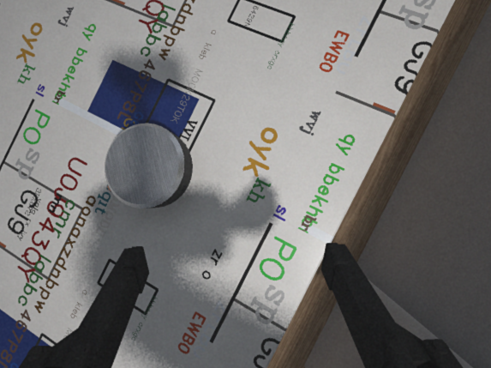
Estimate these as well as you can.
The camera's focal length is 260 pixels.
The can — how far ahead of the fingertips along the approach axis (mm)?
121 mm
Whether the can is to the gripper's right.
no
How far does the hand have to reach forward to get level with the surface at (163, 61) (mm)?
217 mm
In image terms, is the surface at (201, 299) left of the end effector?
yes
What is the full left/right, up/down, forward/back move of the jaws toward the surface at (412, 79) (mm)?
right 174 mm, up 77 mm and forward 159 mm
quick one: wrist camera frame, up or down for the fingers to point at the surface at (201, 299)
down
